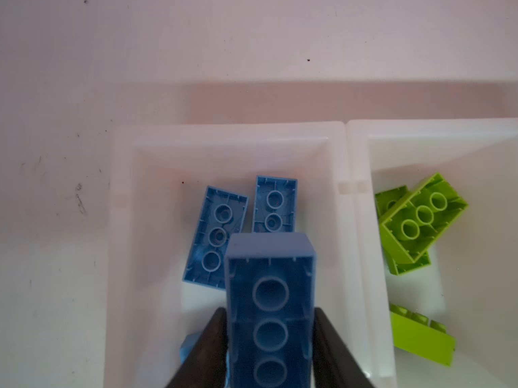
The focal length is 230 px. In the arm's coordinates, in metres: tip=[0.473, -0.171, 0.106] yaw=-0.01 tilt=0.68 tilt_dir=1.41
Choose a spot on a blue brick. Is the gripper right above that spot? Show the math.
Blue brick: pixel (270, 275)
Going straight down, the gripper lands at: (267, 324)
Error right in the picture: about -0.001 m
Error up in the picture: about 0.020 m
Picture right, in the arm's axes = (cos(yaw), sin(yaw)) = (cos(-0.01), sin(-0.01)) = (1.000, -0.010)
Picture up, in the arm's axes = (-sin(yaw), cos(yaw)) = (0.010, 1.000)
Move = error right * picture right + error up * picture up = -0.001 * (1.000, -0.010) + 0.020 * (0.010, 1.000) = (-0.001, 0.020) m
Target = tip + move = (0.473, -0.171) + (-0.001, 0.020) = (0.472, -0.151) m
Distance to move = sqrt((-0.001)^2 + 0.020^2) = 0.02002 m
Lined up (within 0.02 m)? 0.02002 >= 0.02, so no
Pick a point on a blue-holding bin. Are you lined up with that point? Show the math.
Blue-holding bin: pixel (226, 130)
Going straight down, the gripper lands at: (267, 324)
Error right in the picture: about -0.020 m
Error up in the picture: about 0.085 m
Picture right, in the arm's axes = (cos(yaw), sin(yaw)) = (cos(-0.01), sin(-0.01)) = (1.000, -0.010)
Picture up, in the arm's axes = (-sin(yaw), cos(yaw)) = (0.010, 1.000)
Move = error right * picture right + error up * picture up = -0.020 * (1.000, -0.010) + 0.085 * (0.010, 1.000) = (-0.019, 0.085) m
Target = tip + move = (0.473, -0.171) + (-0.019, 0.085) = (0.454, -0.086) m
Distance to move = sqrt((-0.019)^2 + 0.085^2) = 0.087 m
Lined up (within 0.02 m)? 0.087 >= 0.02, so no
